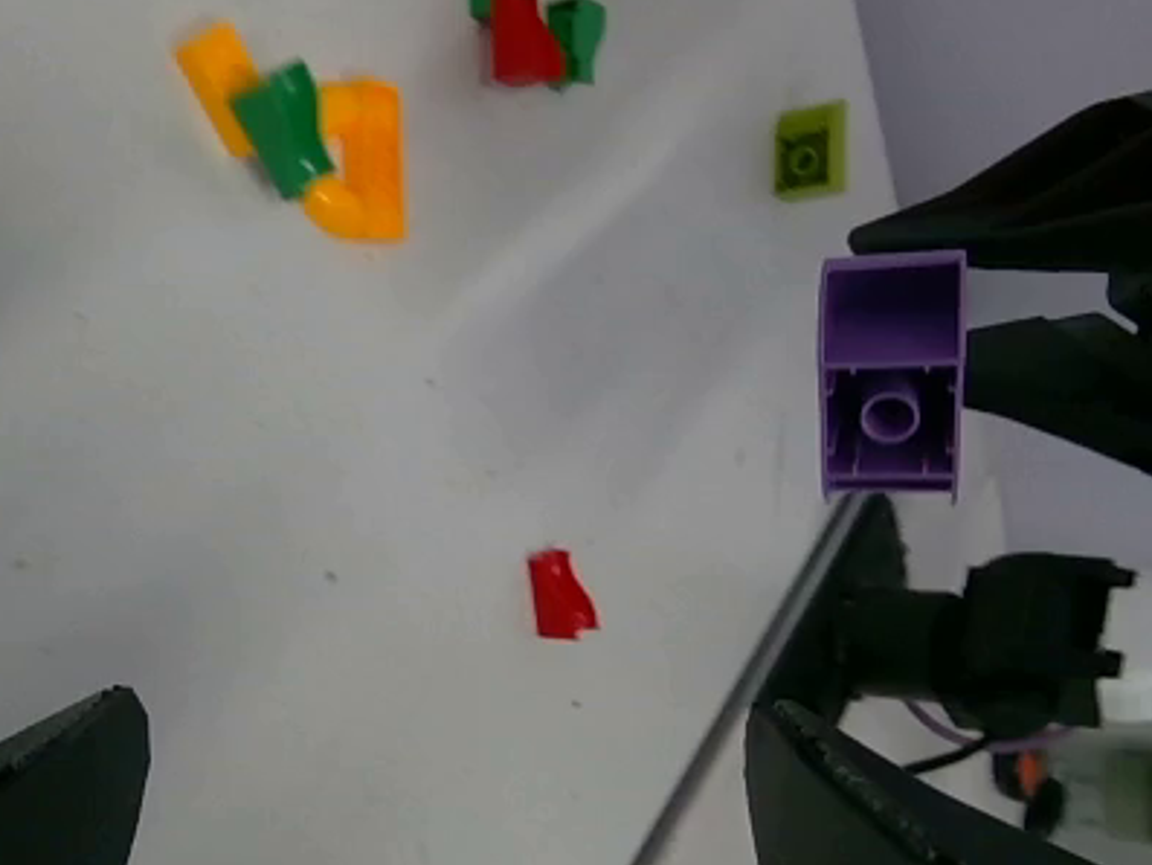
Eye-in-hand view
Query: In a pixel editor, which arrow, left or right, would you hold to drag a marker placed on the purple brick @ (892, 312) over to the green lego @ (280, 117)? Answer in JSON.
Result: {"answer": "left"}
Query: In a mirror-image copy of this picture, where would the purple brick @ (892, 312) be relative to the green lego @ (280, 117): right or left? Answer in JSON.
Result: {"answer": "left"}
Query: Suppose the image is mirrored top-to-bottom; is the purple brick @ (892, 312) then positioned higher in it than the green lego @ (280, 117)? Answer in JSON.
Result: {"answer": "yes"}
